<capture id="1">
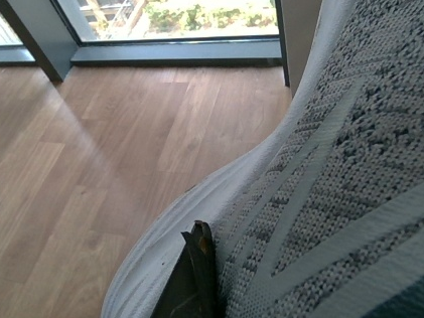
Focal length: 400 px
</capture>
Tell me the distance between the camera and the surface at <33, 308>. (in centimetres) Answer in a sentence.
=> The distance between the lens and the surface at <33, 308> is 84.9 cm.
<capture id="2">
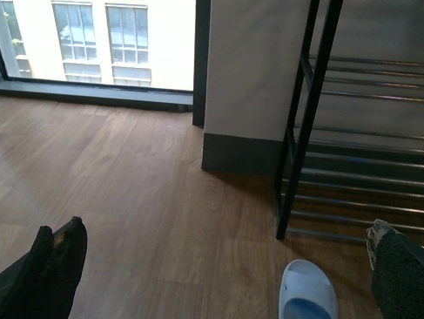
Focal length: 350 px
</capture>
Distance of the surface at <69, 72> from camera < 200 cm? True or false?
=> True
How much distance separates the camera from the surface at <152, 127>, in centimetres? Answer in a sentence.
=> From the look of it, the surface at <152, 127> is 115.2 cm from the camera.
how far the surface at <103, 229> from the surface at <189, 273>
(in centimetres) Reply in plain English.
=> Straight-line distance, the surface at <103, 229> to the surface at <189, 273>: 22.1 cm.
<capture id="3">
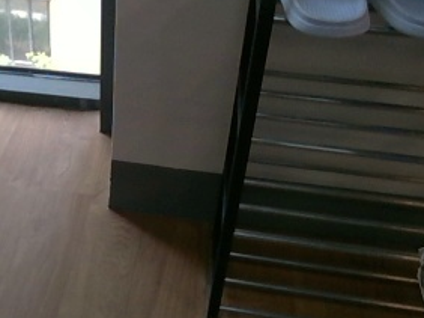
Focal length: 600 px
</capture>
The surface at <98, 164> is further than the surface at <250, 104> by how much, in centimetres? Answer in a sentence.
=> The front-to-back separation from the surface at <250, 104> back to the surface at <98, 164> is 48.5 cm.
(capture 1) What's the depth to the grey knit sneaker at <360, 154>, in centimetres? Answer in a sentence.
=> The camera is separated from the grey knit sneaker at <360, 154> by 7.1 cm.
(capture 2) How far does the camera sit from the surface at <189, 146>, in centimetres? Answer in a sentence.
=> The camera is separated from the surface at <189, 146> by 106.4 cm.
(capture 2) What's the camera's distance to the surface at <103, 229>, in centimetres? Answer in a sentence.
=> The surface at <103, 229> appears at a camera distance of 76.4 cm.
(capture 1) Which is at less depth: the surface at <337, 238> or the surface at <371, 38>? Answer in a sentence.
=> Comparing how far the surface at <337, 238> and the surface at <371, 38> are from the camera, the nearer is the surface at <337, 238>.
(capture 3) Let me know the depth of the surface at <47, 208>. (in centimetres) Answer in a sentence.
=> Seen from the camera, the surface at <47, 208> lies at a depth of 107.5 cm.
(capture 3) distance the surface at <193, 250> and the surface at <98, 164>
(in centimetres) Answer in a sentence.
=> A string stretched from the surface at <193, 250> to the surface at <98, 164> would measure 29.0 cm.
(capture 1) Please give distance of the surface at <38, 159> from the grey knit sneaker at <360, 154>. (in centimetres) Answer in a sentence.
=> The straight-line distance between the surface at <38, 159> and the grey knit sneaker at <360, 154> is 120.4 cm.
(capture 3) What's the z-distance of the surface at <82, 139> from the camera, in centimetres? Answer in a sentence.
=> Relative to the camera, the surface at <82, 139> sits at a depth of 125.9 cm.
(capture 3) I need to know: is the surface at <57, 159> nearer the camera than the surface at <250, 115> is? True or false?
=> False
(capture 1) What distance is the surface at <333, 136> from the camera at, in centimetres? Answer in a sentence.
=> The range from the camera to the surface at <333, 136> is 7.9 cm.
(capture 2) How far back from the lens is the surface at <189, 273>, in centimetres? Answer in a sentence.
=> Relative to the camera, the surface at <189, 273> sits at a depth of 68.6 cm.
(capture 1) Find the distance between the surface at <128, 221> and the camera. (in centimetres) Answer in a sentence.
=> The surface at <128, 221> is at a depth of 92.8 cm.
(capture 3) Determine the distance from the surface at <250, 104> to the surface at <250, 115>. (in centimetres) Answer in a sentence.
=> Between the surface at <250, 104> and the surface at <250, 115>, the distance is 1.6 cm.
